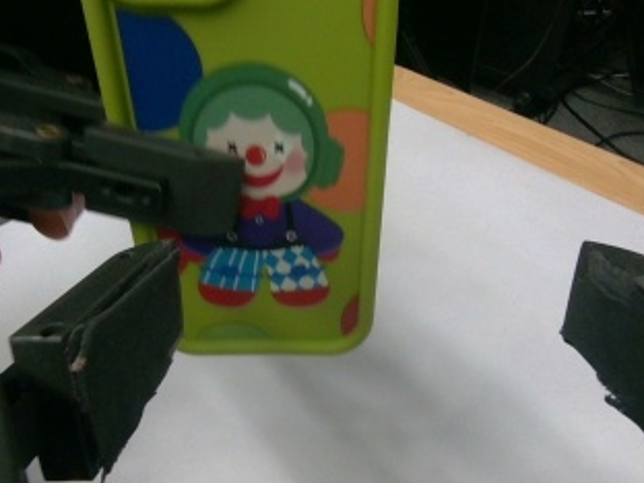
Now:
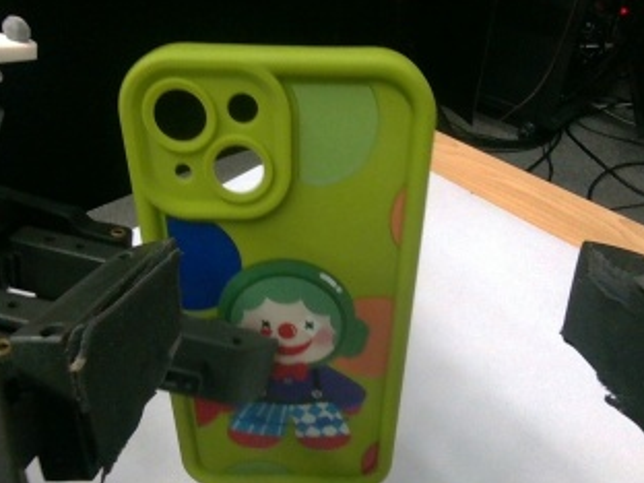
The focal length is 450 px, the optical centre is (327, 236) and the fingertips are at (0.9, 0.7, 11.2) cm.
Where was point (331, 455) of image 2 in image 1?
[309, 312]
